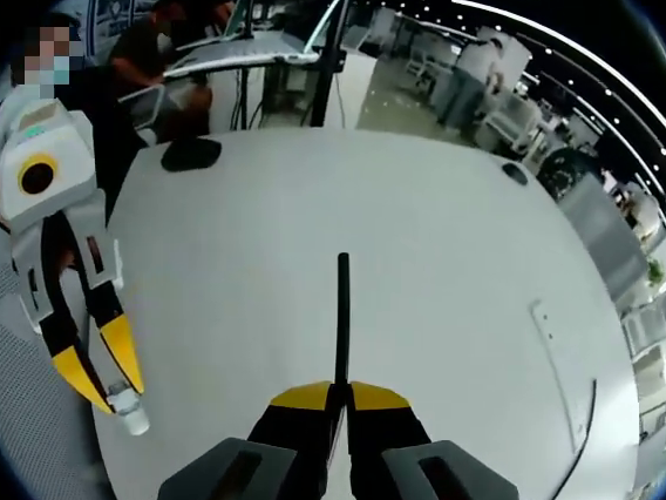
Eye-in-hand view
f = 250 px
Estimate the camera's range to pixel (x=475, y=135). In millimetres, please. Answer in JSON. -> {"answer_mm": 2738}
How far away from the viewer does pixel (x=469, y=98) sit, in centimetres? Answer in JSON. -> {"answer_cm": 242.3}
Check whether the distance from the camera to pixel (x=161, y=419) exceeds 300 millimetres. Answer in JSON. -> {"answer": false}
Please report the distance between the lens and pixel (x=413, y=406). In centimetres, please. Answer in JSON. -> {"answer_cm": 18.9}
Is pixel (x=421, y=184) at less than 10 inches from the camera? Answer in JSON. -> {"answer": false}
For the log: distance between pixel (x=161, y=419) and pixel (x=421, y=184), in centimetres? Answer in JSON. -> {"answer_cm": 47.9}
